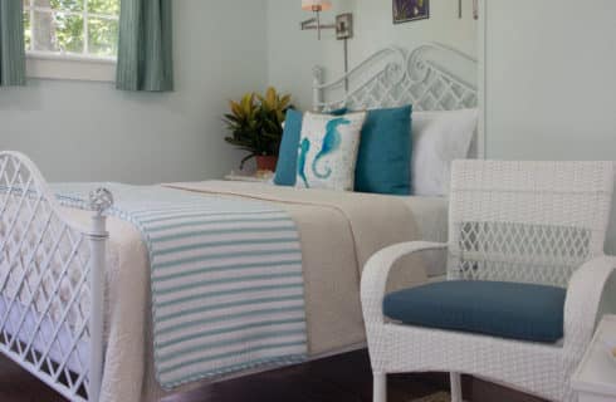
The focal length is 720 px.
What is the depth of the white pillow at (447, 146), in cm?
303.7
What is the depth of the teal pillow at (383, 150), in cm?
306.1
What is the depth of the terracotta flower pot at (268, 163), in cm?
445.7
